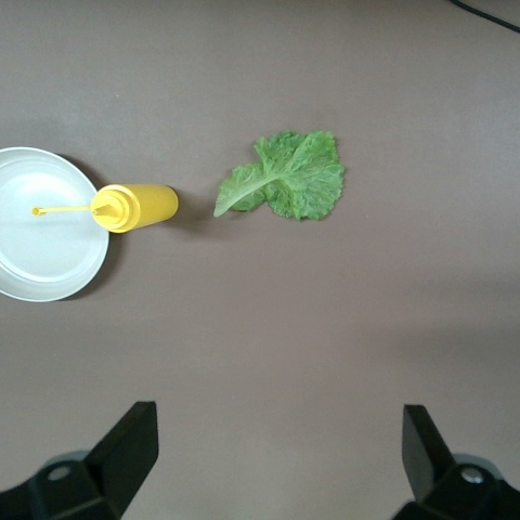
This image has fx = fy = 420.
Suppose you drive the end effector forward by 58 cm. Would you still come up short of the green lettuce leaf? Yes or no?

No.

